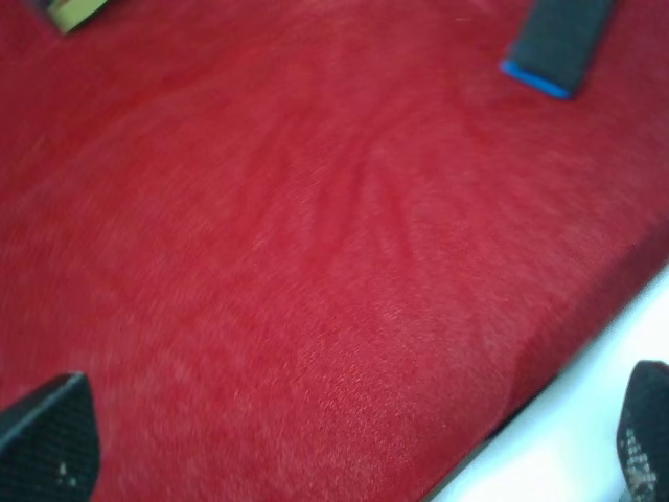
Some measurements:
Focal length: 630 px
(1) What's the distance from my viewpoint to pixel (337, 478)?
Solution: 40.6 cm
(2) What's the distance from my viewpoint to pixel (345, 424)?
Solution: 41.5 cm
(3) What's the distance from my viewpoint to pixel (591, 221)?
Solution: 45.4 cm
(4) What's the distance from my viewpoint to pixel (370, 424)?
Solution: 41.6 cm
